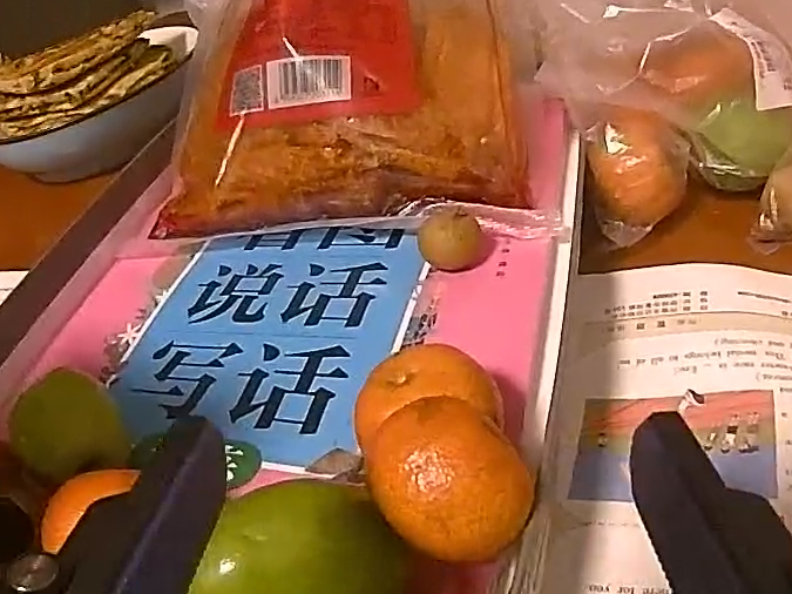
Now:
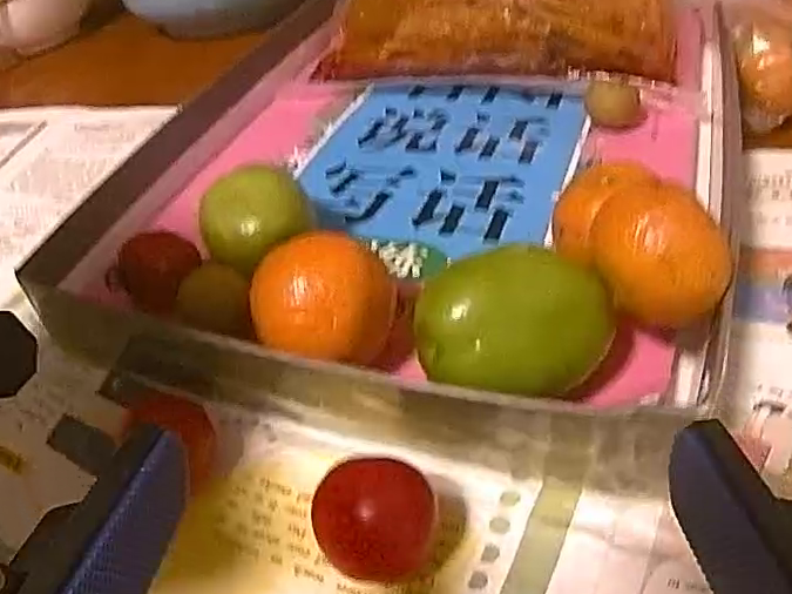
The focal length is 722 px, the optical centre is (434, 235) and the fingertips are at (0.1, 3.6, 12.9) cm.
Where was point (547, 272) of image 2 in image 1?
[319, 519]
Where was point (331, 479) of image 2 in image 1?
out of view
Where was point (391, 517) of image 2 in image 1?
out of view
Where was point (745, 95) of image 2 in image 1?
[602, 210]
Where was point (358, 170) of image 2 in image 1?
[184, 350]
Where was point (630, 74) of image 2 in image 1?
[470, 201]
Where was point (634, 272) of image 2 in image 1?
[408, 520]
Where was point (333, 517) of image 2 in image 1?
out of view
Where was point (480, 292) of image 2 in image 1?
[247, 549]
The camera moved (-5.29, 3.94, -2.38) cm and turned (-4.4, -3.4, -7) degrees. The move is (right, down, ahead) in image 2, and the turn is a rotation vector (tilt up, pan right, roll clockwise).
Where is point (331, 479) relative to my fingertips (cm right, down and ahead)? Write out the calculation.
Match in image 1: out of view, so can't triangulate
Depth by eye ≈ 16.4 cm
Right of the camera ≈ -2.4 cm
Down from the camera ≈ 5.8 cm
From the fingertips = (right, down, depth) − fingertips = (-2.4, 5.8, 16.4) − (0.1, 3.6, 12.9) = (-2.5, 2.2, 3.5) cm
Between the fingers? no
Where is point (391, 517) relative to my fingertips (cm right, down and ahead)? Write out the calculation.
Match in image 1: out of view, so can't triangulate
Depth by eye ≈ 15.5 cm
Right of the camera ≈ -1.0 cm
Down from the camera ≈ 6.4 cm
From the fingertips = (right, down, depth) − fingertips = (-1.0, 6.4, 15.5) − (0.1, 3.6, 12.9) = (-1.1, 2.8, 2.6) cm
Between the fingers? no
